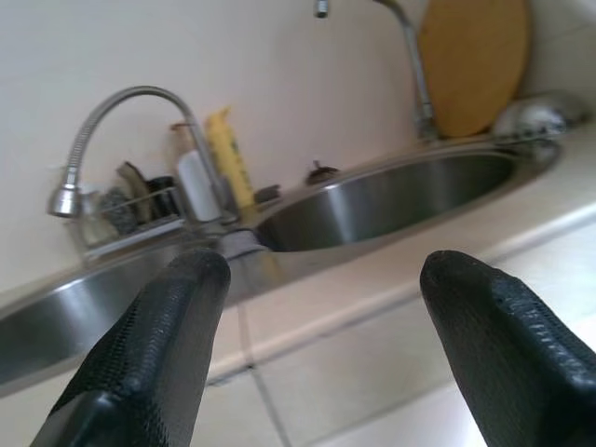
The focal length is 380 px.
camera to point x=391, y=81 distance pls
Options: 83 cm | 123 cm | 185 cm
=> 83 cm
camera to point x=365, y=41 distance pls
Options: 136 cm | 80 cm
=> 80 cm
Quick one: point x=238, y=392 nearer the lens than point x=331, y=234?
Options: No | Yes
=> Yes
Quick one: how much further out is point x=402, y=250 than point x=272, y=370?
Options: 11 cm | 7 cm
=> 7 cm
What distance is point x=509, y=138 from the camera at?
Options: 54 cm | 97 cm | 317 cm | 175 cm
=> 54 cm
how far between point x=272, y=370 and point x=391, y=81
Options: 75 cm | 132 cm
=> 75 cm
